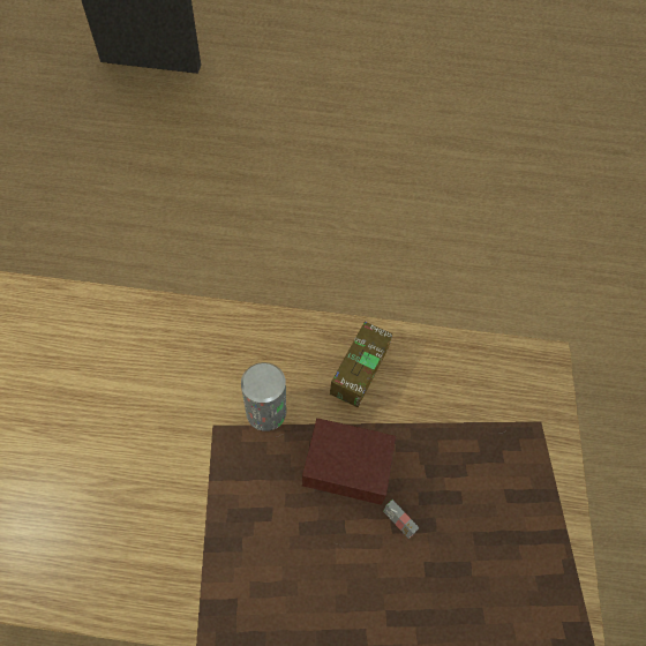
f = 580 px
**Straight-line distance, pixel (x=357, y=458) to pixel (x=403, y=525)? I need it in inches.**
Roughly 5 inches.

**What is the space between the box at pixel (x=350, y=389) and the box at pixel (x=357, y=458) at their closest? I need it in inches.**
Roughly 2 inches.

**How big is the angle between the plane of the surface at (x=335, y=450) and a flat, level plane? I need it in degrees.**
Roughly 0°.

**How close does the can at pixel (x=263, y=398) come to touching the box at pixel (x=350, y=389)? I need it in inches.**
Roughly 3 inches.

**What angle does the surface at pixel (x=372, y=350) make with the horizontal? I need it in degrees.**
Roughly 0°.

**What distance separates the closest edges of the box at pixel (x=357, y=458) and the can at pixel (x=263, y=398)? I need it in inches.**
Roughly 2 inches.

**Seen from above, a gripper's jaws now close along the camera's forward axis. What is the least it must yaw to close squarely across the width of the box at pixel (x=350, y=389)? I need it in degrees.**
Roughly 63°.

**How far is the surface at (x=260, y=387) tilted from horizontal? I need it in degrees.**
Roughly 0°.

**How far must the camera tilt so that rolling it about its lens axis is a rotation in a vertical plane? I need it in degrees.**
Roughly 58°.

